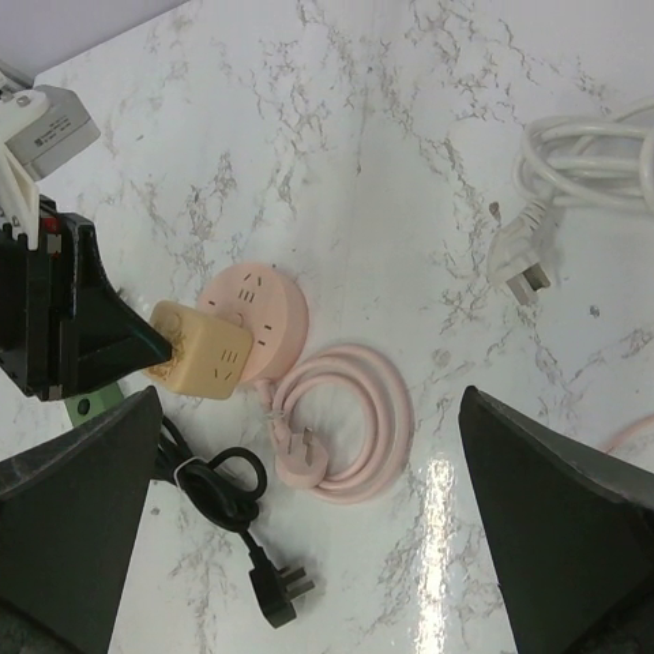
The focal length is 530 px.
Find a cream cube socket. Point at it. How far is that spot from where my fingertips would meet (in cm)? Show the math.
Where the fingertips would meet: pixel (308, 402), depth ≈ 14.9 cm
Cream cube socket: pixel (210, 348), depth ≈ 37.2 cm
Forward = object depth - fingertip depth = 37.2 - 14.9 = 22.3 cm
Right of the fingertips ≈ -7.1 cm
Down from the fingertips ≈ -0.7 cm
Total distance = √(forward² + right² + down²) = √(22.3² + (-7.1)² + (-0.7)²) = 23.4 cm
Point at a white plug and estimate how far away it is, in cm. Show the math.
Location: (515, 269)
Edges: (515, 219), (520, 301)
Apparent size = √((520 - 515)² + (301 - 219)²) = 82 px
Actual size ≈ 5.0 cm
Depth = focal length × actual size / apparent size = 530 × 5.0 / 82 = 32.3 cm
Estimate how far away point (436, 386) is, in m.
0.354
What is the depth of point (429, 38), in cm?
42.3
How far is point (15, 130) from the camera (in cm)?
23.4
